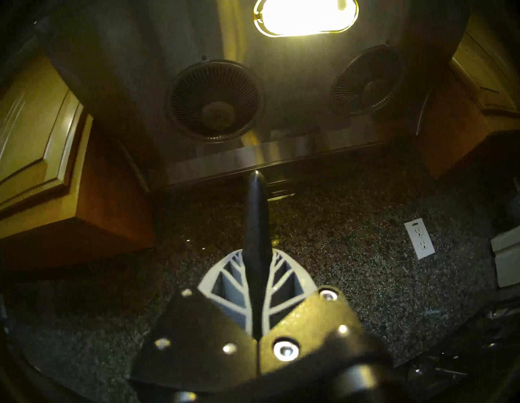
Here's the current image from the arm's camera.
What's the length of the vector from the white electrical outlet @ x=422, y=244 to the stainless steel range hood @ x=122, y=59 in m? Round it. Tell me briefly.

~0.83 m

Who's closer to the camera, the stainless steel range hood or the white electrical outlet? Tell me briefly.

The stainless steel range hood is closest.

